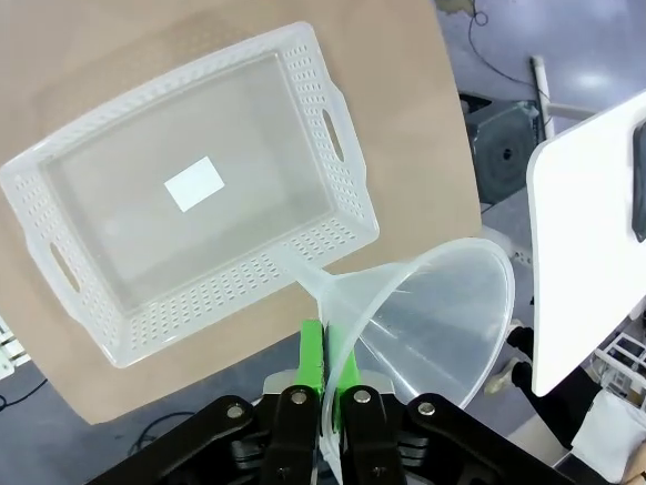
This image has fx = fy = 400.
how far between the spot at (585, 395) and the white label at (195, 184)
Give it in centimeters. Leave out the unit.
179.5
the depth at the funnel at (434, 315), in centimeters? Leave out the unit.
18.0
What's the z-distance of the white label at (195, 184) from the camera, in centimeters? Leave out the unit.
38.9
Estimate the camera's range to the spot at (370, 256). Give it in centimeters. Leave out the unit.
49.1
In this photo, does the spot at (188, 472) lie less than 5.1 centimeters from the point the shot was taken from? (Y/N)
N
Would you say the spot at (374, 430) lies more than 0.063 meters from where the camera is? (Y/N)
Y
